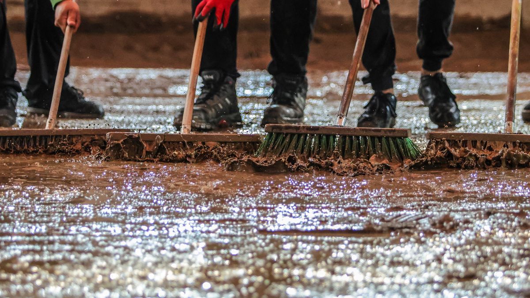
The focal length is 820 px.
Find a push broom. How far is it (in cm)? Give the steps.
Position in the image: (185, 137)
Endpoints: (111, 158), (257, 134)
Apparent size = √((257 - 111)² + (158 - 134)²) = 148 px
Physical size ≈ 50.1 cm
Depth = focal length · physical size / apparent size = 820 · 50.1 / 148 = 277.6 cm
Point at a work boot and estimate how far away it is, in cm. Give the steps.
Position in the image: (66, 105)
Endpoints: (28, 100), (102, 108)
Apparent size = √((102 - 28)² + (108 - 100)²) = 74 px
Physical size ≈ 35.4 cm
Depth = focal length · physical size / apparent size = 820 · 35.4 / 74 = 392.3 cm
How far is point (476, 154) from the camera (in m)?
2.597
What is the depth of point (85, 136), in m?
2.984
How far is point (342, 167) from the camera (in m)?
2.516
